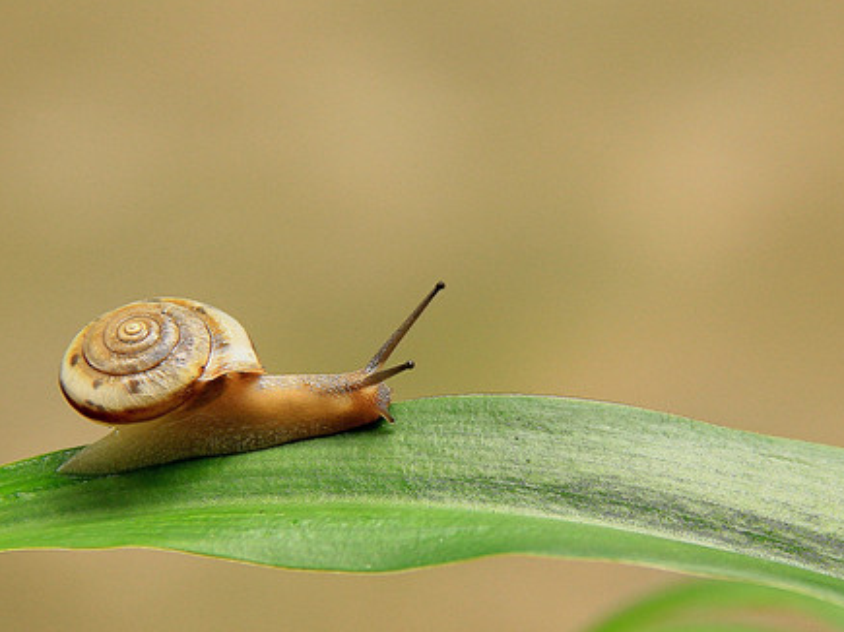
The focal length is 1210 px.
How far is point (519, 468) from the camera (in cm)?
8.0
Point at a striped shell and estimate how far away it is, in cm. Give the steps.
Pixel: (152, 359)
Edge pixels: (61, 382), (247, 334)
Size in pixels = sqrt((247 - 61)^2 + (382 - 334)^2) = 192 px
Real size ≈ 1.5 cm
Depth = focal length * real size / size in pixels = 1210 * 1.5 / 192 = 9.5 cm
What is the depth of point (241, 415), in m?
0.097
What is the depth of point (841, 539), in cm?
7.2
